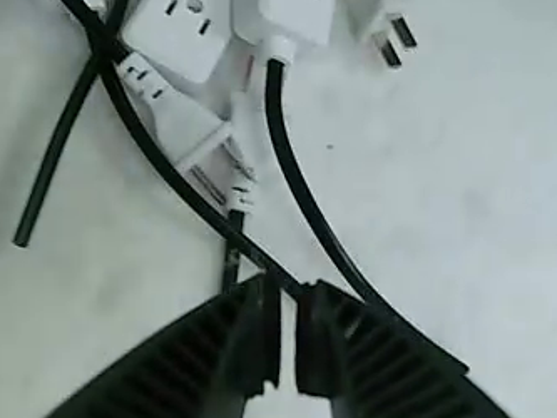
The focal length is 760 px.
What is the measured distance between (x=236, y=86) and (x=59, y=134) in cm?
6.4

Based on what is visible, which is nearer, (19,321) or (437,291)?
(19,321)

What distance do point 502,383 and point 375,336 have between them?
159mm

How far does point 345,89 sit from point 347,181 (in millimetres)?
37

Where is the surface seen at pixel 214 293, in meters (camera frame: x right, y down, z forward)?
(-0.020, 0.026, 0.239)

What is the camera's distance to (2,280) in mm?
223

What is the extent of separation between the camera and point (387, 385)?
0.103 meters

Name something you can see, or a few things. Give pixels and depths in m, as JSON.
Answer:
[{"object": "plug", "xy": [378, 12], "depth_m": 0.284}]

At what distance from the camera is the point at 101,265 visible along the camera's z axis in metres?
0.232

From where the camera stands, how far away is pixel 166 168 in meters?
0.236

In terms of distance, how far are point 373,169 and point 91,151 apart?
0.098 meters

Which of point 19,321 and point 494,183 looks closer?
point 19,321

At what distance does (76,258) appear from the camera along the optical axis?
0.757ft

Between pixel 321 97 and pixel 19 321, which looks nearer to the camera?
pixel 19 321

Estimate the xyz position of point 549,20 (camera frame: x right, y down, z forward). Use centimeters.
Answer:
(11.7, -8.1, 32.3)

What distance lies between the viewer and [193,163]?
244 millimetres

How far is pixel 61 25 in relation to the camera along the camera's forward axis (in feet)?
0.834

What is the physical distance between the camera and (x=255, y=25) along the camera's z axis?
0.846 feet
